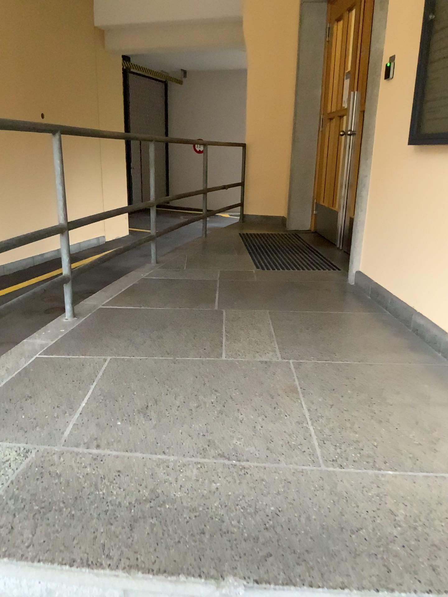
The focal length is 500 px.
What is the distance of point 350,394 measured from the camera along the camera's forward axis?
1783 mm

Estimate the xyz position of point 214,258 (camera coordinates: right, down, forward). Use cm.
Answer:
(-7, -27, 397)

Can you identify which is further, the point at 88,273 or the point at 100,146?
the point at 100,146

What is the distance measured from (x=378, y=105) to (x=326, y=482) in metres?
2.45

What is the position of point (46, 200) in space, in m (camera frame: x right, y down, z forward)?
(-0.79, -0.41, 2.21)

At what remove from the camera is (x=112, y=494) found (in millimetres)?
1244

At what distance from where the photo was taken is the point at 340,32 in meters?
4.36

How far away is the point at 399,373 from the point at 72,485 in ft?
4.24

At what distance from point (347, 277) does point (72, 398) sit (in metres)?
2.20

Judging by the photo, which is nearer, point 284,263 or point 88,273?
point 88,273

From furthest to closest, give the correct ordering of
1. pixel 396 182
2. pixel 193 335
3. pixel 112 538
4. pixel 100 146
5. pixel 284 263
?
pixel 284 263 → pixel 100 146 → pixel 396 182 → pixel 193 335 → pixel 112 538

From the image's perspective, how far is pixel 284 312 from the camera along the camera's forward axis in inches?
106

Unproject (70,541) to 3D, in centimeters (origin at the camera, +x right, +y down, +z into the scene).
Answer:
(-34, 55, 110)

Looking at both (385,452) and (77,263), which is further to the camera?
(77,263)

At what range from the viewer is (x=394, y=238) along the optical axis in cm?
276

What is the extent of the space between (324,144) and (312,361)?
3277mm

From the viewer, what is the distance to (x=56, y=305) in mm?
2225

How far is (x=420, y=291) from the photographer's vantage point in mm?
2447

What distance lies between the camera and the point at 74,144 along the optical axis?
2.50 meters

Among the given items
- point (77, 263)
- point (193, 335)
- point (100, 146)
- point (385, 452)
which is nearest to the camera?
point (385, 452)

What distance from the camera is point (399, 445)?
4.84 ft

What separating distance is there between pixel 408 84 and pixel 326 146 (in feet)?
7.19

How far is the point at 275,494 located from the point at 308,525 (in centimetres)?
12
